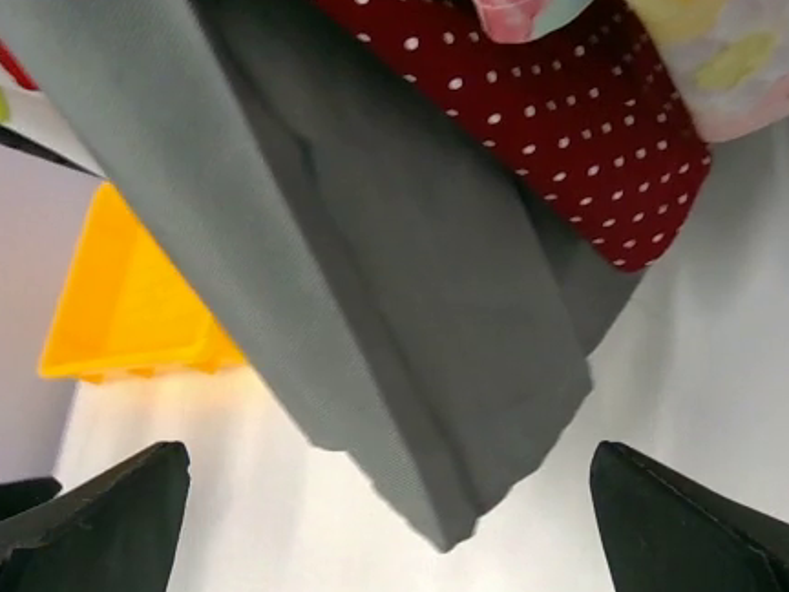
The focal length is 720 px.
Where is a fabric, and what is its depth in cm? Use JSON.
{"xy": [422, 324], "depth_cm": 21.2}
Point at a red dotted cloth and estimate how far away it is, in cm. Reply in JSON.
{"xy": [578, 106], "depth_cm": 21.2}
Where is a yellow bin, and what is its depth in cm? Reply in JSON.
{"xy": [130, 317], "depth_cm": 82.3}
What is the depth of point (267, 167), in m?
0.175
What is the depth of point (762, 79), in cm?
20.7
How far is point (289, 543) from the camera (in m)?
0.501
